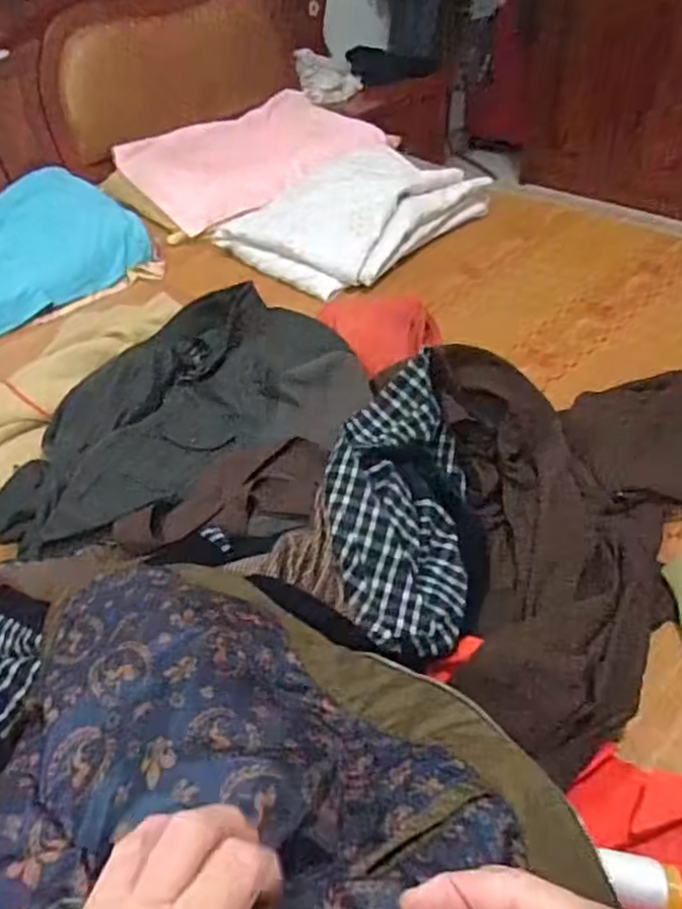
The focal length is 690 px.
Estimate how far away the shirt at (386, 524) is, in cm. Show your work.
Endpoints: (377, 389), (447, 655)
Real size ≈ 30.4 cm
Size in the image = √((447 - 377)² + (655 - 389)²) = 275 px
Depth = focal length × real size / size in the image = 690 × 30.4 / 275 = 76.3 cm
